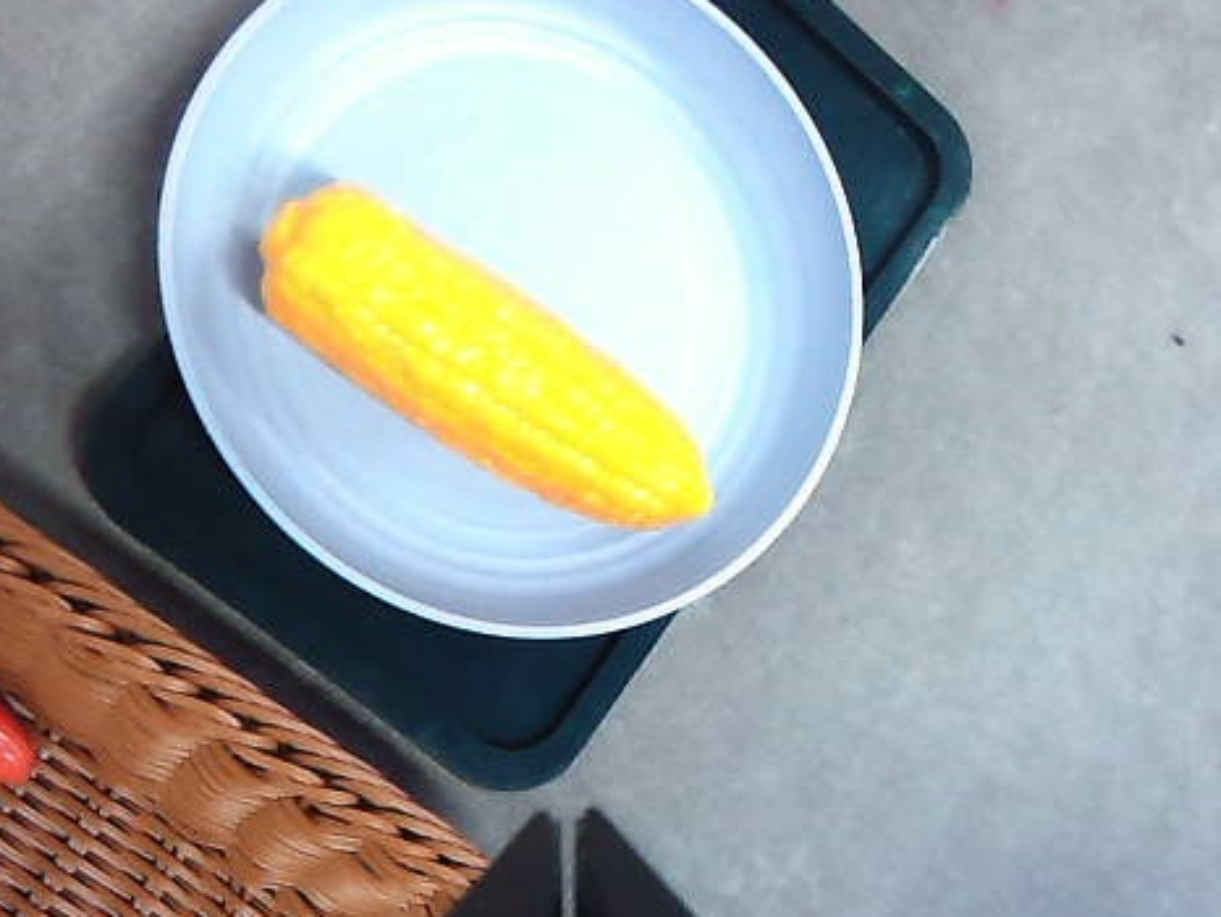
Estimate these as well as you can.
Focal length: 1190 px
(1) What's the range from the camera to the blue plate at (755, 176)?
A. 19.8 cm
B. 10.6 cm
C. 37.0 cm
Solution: C
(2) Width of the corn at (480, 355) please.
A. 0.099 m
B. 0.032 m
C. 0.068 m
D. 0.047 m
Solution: D
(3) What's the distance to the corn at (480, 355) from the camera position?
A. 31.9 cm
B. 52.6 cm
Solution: A
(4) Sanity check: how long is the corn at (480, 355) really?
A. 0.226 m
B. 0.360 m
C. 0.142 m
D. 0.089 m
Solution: C
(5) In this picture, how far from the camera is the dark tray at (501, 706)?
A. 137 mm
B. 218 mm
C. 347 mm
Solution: C
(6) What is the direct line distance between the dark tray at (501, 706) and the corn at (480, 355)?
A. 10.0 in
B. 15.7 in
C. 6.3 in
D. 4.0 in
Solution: D
